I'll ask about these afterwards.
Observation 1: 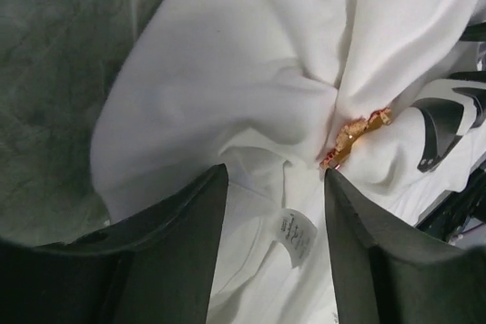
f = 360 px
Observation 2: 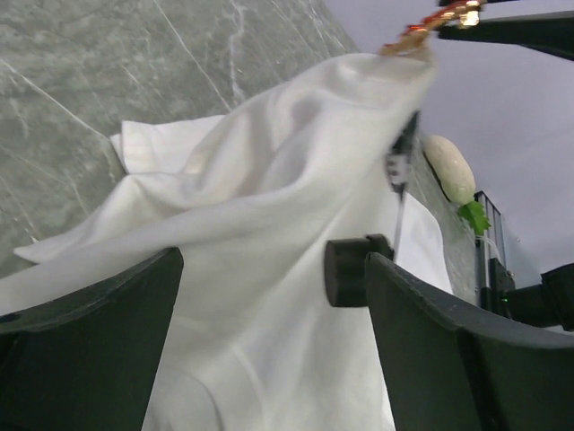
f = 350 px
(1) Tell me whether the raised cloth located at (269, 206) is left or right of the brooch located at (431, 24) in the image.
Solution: Left
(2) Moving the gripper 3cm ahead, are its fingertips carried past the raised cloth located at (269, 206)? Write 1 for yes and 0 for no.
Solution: 1
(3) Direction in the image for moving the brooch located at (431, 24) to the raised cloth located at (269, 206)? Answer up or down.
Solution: Down
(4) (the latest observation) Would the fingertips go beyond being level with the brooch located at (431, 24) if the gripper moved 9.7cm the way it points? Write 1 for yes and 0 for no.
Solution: 1
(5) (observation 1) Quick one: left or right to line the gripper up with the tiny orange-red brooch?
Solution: Right
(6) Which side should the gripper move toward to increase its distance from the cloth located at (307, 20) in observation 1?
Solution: Left
